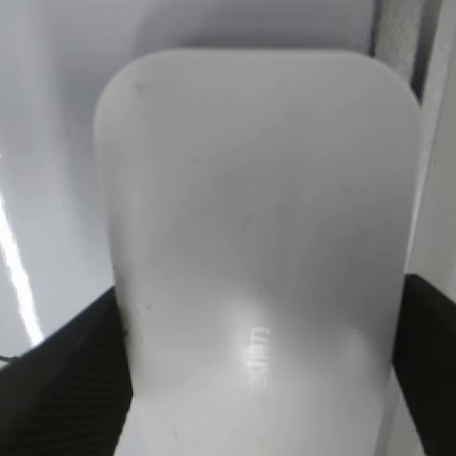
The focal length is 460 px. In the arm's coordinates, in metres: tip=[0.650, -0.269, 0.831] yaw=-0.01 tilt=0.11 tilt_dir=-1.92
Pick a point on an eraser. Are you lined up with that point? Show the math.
Eraser: at (256, 247)
Going straight down, the gripper lands at: (267, 308)
Gap right in the picture ≈ -0.002 m
Gap up in the picture ≈ 0.028 m
Picture right, in the arm's axes = (cos(yaw), sin(yaw)) = (cos(-0.01), sin(-0.01)) = (1.000, -0.010)
Picture up, in the arm's axes = (-sin(yaw), cos(yaw)) = (0.010, 1.000)
Move = gap right × picture right + gap up × picture up = -0.002 × (1.000, -0.010) + 0.028 × (0.010, 1.000) = (-0.002, 0.028) m
New position = tip + move = (0.650, -0.269) + (-0.002, 0.028) = (0.648, -0.241) m
Length of the move = √((-0.002)² + 0.028²) = 0.028 m
Lined up (within 0.02 m)? 0.028 ≥ 0.02, so no
